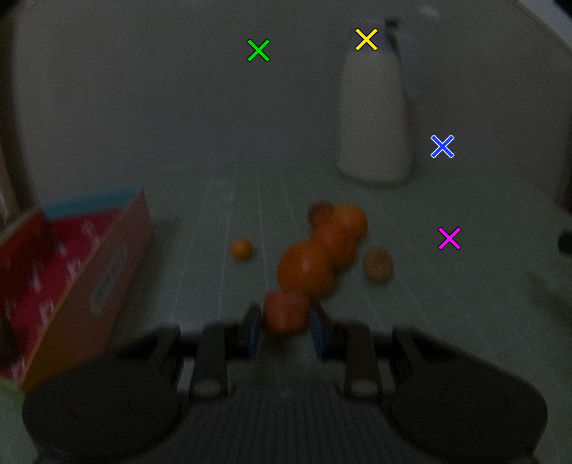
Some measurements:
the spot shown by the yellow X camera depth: 287 mm
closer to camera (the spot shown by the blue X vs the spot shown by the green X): The spot shown by the green X
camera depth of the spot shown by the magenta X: 262 mm
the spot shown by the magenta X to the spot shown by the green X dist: 425 mm
